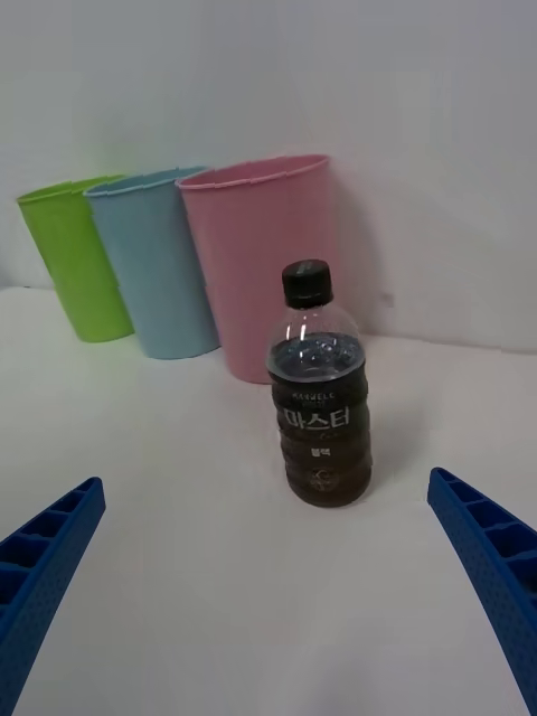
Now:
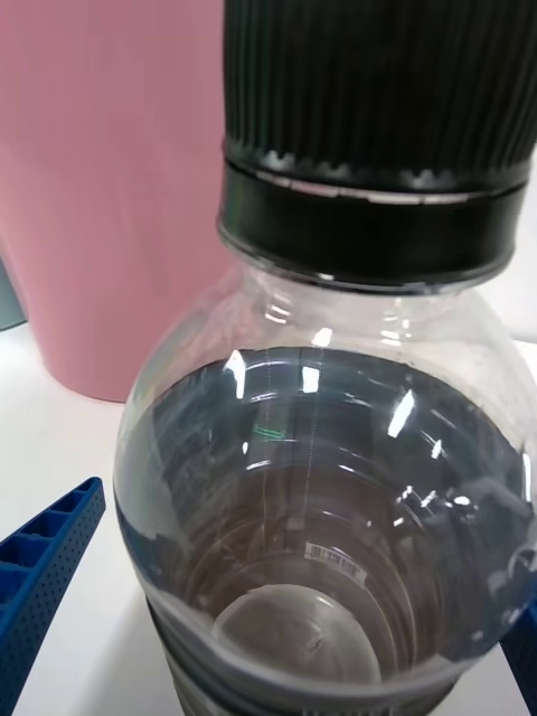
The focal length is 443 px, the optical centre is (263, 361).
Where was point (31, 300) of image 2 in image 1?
[226, 332]
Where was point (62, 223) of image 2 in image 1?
[243, 297]
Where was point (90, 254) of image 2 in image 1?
[254, 310]
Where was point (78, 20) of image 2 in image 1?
[254, 227]
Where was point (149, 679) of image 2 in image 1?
[273, 474]
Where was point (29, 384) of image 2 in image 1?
[220, 376]
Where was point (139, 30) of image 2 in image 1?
[275, 226]
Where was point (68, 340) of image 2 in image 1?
[242, 351]
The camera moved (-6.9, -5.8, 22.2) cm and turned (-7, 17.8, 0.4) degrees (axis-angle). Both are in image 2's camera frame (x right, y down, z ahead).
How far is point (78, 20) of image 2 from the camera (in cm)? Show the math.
Match in image 1: (254, 227)
Lens distortion: too large to triangulate
Depth by eye ≈ 14.5 cm
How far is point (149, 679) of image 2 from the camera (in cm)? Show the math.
Match in image 1: (273, 474)
Lens distortion: too large to triangulate
Depth by eye ≈ 14.9 cm
